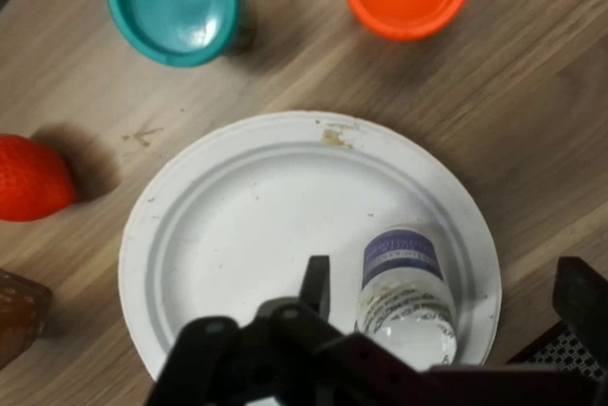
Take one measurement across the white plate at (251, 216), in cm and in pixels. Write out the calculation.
Physical size ≈ 20.1 cm
Edge pixels: (120, 249), (489, 233)
Apparent size = √((489 - 120)² + (249 - 233)²) = 369 px
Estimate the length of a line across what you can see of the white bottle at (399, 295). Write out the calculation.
Physical size ≈ 4.3 cm
Edge pixels: (361, 291), (453, 303)
Apparent size = √((453 - 361)² + (303 - 291)²) = 93 px
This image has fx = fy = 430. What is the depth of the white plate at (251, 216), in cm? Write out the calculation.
Distance = focal length × physical size / apparent size = 430 × 20.1 / 369 = 23.4 cm
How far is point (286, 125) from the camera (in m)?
0.212
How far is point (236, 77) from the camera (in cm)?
22.6
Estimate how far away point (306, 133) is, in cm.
21.3
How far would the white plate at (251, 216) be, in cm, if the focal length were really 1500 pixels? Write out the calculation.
Distance = focal length × physical size / apparent size = 1500 × 20.1 / 369 = 81.7 cm
